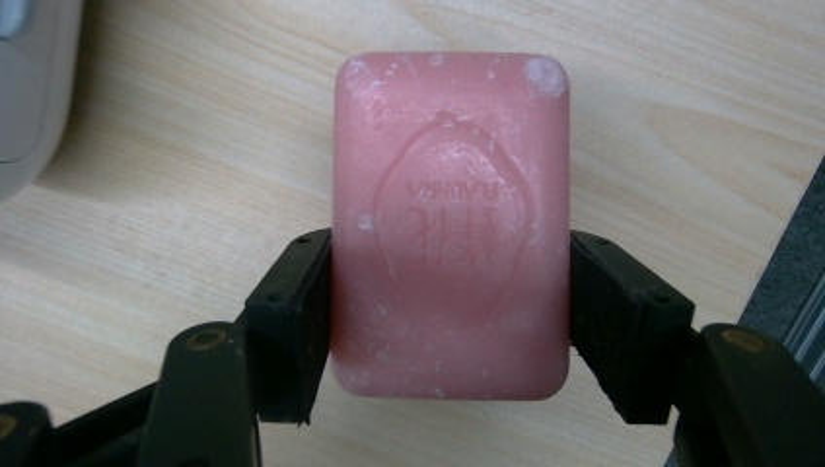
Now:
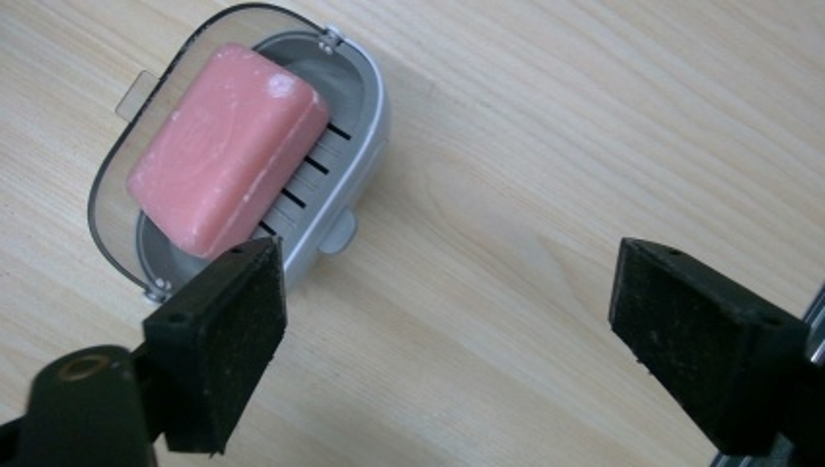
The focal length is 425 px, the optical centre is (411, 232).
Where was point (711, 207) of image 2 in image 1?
out of view
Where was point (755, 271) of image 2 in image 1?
out of view
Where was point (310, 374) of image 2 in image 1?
[130, 280]
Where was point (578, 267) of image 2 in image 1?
[473, 40]
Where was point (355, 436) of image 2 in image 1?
hidden
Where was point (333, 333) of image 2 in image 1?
[143, 219]
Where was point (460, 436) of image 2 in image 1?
hidden
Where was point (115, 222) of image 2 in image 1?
out of view
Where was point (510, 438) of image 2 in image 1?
hidden
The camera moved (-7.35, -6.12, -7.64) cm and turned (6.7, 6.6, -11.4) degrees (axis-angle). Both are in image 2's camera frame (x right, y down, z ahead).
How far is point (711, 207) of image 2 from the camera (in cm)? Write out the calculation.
In image 1: out of view, so can't triangulate
Estimated depth ≈ 22.4 cm
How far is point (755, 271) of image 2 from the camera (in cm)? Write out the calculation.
In image 1: out of view, so can't triangulate
Estimated depth ≈ 22.6 cm
